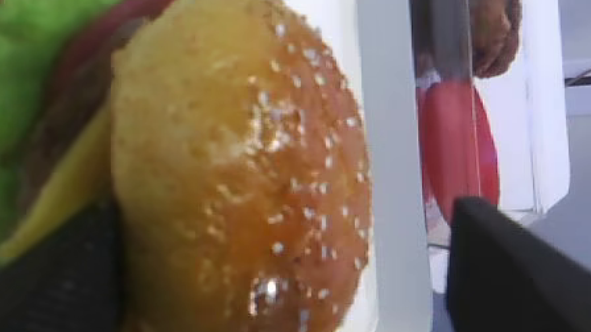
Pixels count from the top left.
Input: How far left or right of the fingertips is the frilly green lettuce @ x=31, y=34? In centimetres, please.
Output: left: 5.4 cm
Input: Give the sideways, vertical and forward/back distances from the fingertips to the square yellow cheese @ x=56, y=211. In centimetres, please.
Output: left: 4.0 cm, up: 1.4 cm, back: 0.2 cm
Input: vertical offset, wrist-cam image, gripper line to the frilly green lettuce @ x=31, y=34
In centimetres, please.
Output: up: 3.7 cm
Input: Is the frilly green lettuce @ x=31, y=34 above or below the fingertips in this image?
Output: above
